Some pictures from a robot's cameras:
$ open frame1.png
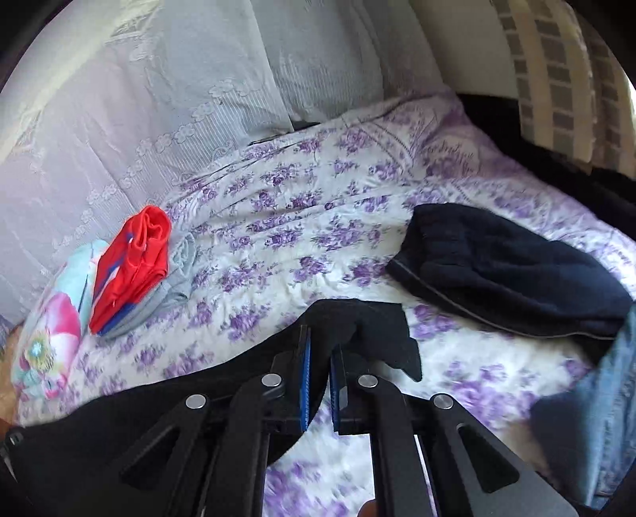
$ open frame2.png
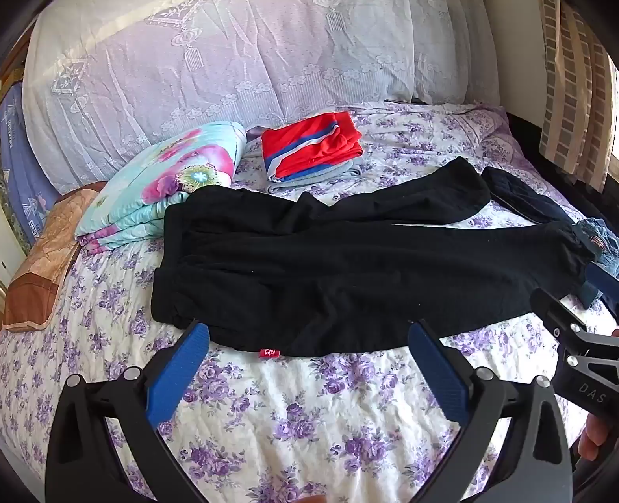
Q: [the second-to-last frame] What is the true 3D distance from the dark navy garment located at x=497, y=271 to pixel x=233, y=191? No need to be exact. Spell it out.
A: Forty-four centimetres
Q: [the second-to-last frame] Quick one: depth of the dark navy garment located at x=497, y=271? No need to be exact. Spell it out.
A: Nineteen centimetres
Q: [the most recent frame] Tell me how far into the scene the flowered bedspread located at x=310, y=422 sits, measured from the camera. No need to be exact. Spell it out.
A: Nineteen centimetres
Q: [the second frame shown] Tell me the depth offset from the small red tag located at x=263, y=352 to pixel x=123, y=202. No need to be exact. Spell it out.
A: Sixteen centimetres
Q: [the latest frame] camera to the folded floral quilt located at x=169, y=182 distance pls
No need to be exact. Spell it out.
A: Thirty-eight centimetres
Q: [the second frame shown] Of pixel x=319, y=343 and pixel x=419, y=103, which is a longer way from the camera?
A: Pixel x=419, y=103
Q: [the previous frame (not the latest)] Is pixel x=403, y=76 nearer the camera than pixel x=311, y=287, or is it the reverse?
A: Pixel x=311, y=287
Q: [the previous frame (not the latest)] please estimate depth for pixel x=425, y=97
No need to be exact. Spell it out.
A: Forty-five centimetres
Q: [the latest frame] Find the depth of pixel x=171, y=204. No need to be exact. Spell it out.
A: Thirty-eight centimetres
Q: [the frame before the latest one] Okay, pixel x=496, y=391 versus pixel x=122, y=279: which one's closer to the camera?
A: Pixel x=496, y=391
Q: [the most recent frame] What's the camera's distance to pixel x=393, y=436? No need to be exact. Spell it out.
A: Seventeen centimetres
